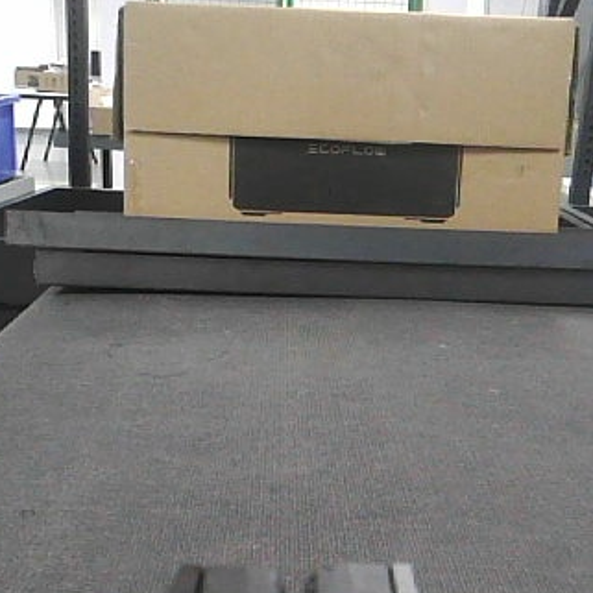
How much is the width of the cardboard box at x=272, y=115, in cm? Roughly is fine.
22
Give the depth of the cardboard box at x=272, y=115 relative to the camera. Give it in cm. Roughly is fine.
95
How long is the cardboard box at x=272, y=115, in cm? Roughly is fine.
47
